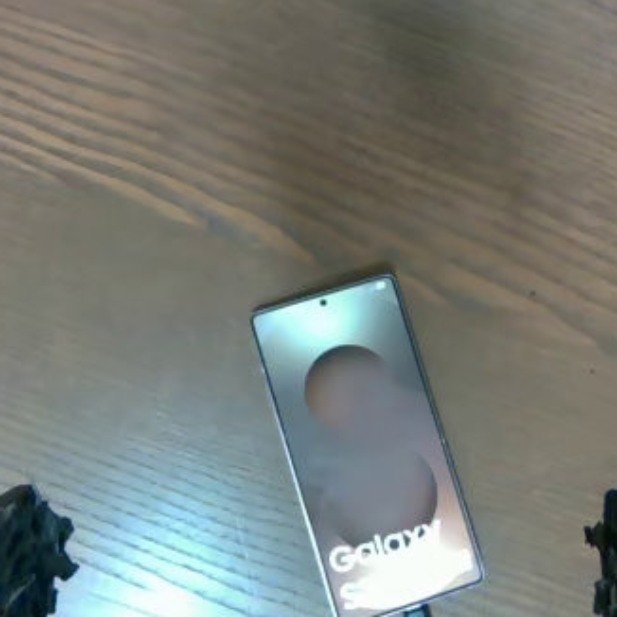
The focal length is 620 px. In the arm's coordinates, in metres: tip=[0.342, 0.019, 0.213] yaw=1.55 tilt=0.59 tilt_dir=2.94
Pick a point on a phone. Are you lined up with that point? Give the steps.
Phone: pixel (366, 447)
Going straight down, the gripper lands at: (289, 428)
Error right in the picture ≈ 0.039 m
Error up in the picture ≈ -0.009 m
Picture right, in the arm's axes = (cos(yaw), sin(yaw)) = (cos(1.55), sin(1.55)) = (0.021, 1.000)
Picture up, in the arm's axes = (-sin(yaw), cos(yaw)) = (-1.000, 0.021)
Move = error right * picture right + error up * picture up = 0.039 * (0.021, 1.000) + (-0.009) * (-1.000, 0.021) = (0.010, 0.039) m
Goal = tip + move = (0.342, 0.019) + (0.010, 0.039) = (0.352, 0.058) m
Length of the move = sqrt(0.010^2 + 0.039^2) = 0.040 m
Lined up (within 0.02 m)? 0.040 >= 0.02, so no
